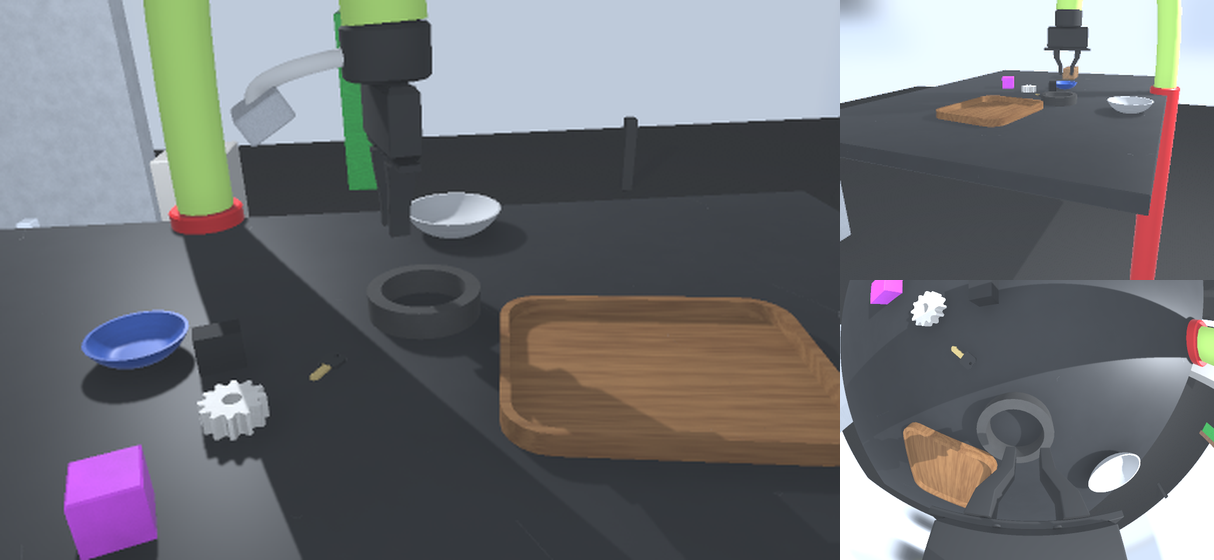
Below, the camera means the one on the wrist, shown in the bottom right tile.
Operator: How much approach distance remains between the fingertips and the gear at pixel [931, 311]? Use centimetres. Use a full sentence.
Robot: In the gripper's forward direction, the gap from the tips to the gear at pixel [931, 311] measures 6.2 cm.
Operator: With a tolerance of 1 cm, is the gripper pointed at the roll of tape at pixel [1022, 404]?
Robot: no
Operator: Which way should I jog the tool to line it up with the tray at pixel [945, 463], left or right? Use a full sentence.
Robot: To center on the tray at pixel [945, 463], the arm must translate left.
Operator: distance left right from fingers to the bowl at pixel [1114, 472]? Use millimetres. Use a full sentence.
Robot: The arm's lateral step to align the jaws with the bowl at pixel [1114, 472] is 180 mm to the right.
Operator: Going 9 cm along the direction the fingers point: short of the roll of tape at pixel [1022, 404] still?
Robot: no
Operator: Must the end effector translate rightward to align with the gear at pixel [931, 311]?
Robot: no
